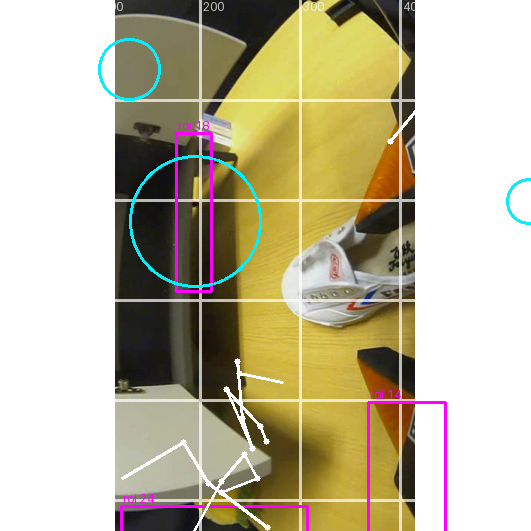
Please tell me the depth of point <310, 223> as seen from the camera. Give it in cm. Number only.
30.8

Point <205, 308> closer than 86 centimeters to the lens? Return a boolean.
true

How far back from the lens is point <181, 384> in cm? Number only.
32.9

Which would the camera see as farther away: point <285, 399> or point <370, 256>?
point <285, 399>

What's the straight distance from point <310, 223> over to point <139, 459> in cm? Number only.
32.5

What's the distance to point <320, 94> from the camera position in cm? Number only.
30.3

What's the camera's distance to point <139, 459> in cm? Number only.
10.7

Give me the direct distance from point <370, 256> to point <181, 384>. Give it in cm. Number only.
35.1

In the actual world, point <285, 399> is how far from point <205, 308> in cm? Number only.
33.9

